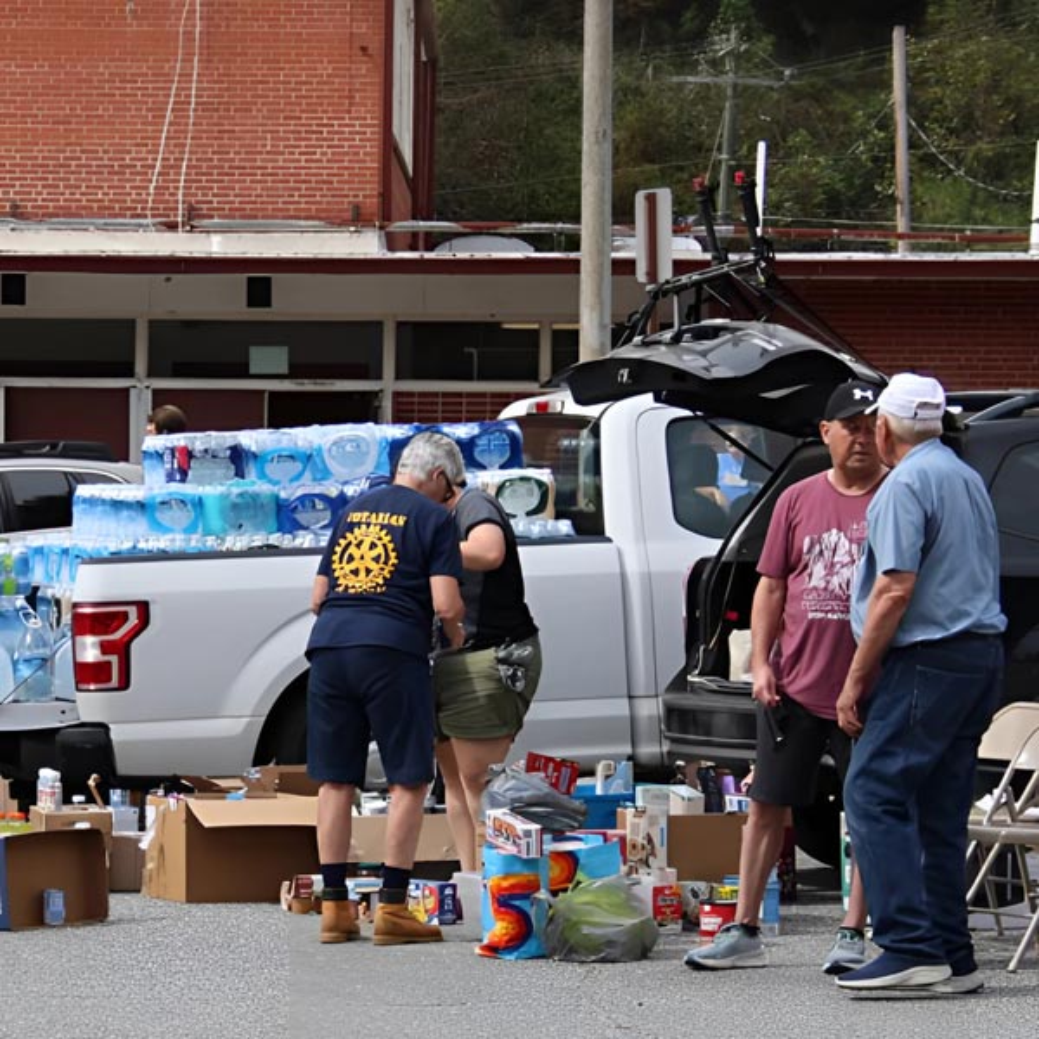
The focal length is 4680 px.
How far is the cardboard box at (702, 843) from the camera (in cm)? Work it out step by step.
Edges: (667, 847), (740, 847)
Actual size: about 28.7 cm
Apparent size = 740 - 667 = 73 px
Depth = focal length * actual size / apparent size = 4680 * 28.7 / 73 = 1839.9 cm
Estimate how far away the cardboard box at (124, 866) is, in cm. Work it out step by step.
Edges: (126, 833), (126, 892)
Actual size: about 25.0 cm
Apparent size = 892 - 833 = 59 px
Depth = focal length * actual size / apparent size = 4680 * 25.0 / 59 = 1983.1 cm
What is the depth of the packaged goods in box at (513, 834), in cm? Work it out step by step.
Edges: (484, 834), (543, 834)
Actual size: about 20.5 cm
Apparent size = 543 - 484 = 59 px
Depth = focal length * actual size / apparent size = 4680 * 20.5 / 59 = 1626.1 cm
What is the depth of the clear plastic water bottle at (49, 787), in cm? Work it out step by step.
Edges: (49, 767), (48, 811)
Actual size: about 18.1 cm
Apparent size = sqrt((49 - 48)^2 + (811 - 767)^2) = 44 px
Depth = focal length * actual size / apparent size = 4680 * 18.1 / 44 = 1925.2 cm
